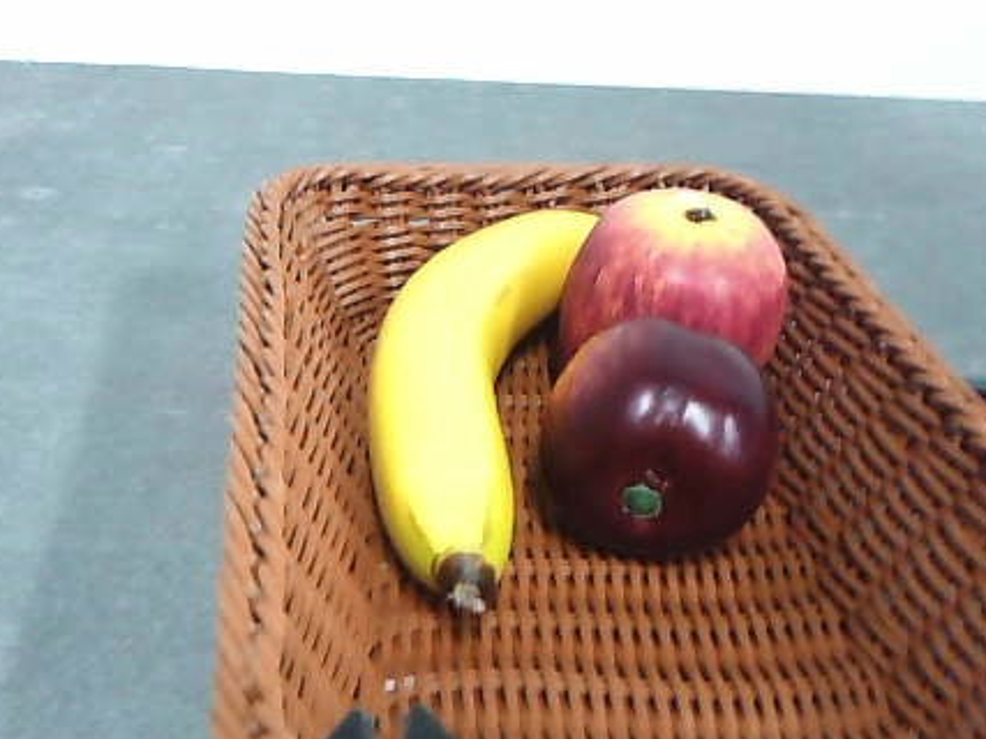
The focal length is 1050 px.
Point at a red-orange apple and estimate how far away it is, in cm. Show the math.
Position in the image: (677, 269)
Opposite edges: (571, 268), (786, 281)
Size in the image = sqrt((786 - 571)**2 + (281 - 268)**2) = 215 px
True size ~ 6.5 cm
Distance from the camera = focal length * true size / size in the image = 1050 * 6.5 / 215 = 31.7 cm
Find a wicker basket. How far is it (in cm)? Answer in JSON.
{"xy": [326, 603], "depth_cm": 24.3}
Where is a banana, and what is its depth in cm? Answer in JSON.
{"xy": [453, 396], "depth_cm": 28.8}
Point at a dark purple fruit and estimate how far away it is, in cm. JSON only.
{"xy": [656, 435], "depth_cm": 27.0}
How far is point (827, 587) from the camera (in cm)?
29.1
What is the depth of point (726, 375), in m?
0.275
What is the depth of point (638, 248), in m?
0.317
